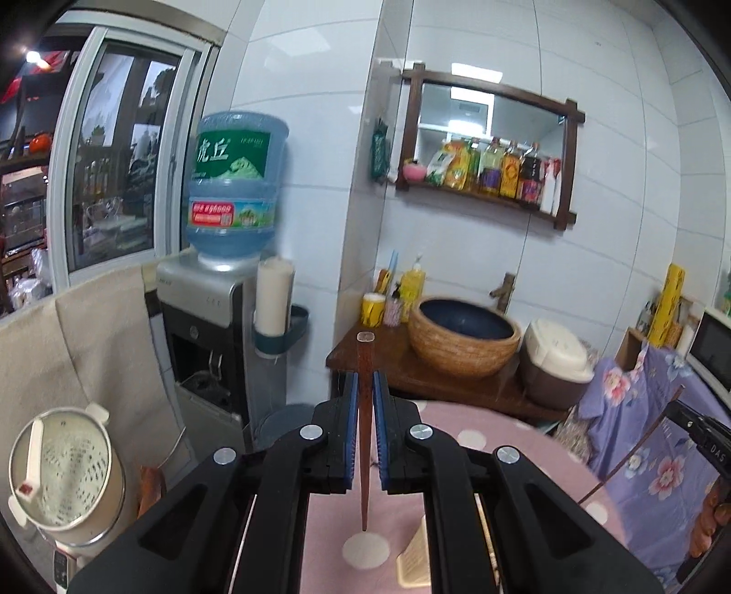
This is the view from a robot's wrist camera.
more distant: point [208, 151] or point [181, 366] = Point [181, 366].
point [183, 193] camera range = 0.695 meters.
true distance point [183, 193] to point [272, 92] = 0.428 meters.
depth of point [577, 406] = 0.654 meters.
